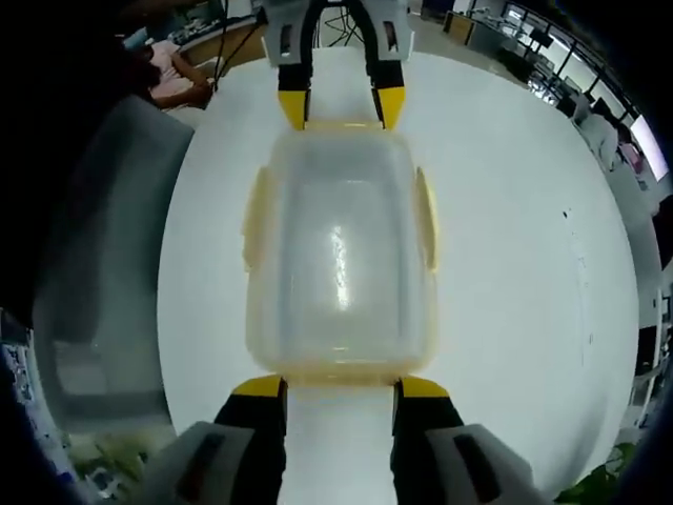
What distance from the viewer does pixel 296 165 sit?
0.706 feet

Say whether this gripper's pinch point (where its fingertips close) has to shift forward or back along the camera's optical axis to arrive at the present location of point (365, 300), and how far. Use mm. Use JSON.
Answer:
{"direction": "forward", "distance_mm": 52}

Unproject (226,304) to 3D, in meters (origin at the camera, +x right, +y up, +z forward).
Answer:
(-0.105, -0.033, 0.190)

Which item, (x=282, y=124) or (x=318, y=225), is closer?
(x=318, y=225)

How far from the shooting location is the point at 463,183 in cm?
21.5

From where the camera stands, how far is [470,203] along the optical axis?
209mm

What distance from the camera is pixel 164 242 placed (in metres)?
0.21

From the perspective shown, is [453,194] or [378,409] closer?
[378,409]

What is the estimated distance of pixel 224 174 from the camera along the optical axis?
227mm

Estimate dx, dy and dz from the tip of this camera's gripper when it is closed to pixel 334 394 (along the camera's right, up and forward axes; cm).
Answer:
(-1.4, -5.1, 4.2)

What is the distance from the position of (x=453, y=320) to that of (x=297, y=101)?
0.23m

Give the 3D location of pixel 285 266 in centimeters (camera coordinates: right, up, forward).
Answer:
(-4.5, 0.3, 18.8)

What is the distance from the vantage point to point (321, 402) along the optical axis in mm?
168

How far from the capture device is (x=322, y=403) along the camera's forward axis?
167 millimetres

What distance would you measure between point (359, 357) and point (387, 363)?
1.60 inches

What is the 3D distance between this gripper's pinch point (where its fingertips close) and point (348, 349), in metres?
0.04

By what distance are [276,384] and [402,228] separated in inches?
6.49

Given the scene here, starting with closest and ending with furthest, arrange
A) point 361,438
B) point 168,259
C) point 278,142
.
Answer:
point 361,438 < point 168,259 < point 278,142

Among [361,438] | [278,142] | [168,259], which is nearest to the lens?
[361,438]

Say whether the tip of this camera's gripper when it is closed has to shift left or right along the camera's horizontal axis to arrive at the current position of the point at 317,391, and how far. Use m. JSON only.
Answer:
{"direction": "left", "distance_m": 0.029}

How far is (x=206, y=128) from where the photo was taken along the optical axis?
25.6 cm

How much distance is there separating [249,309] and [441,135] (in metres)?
0.31

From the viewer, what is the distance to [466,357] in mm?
172

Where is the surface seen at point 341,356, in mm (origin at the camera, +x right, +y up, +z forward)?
(2, -60, 148)

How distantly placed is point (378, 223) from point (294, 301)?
0.10 m

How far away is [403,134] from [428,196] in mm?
99
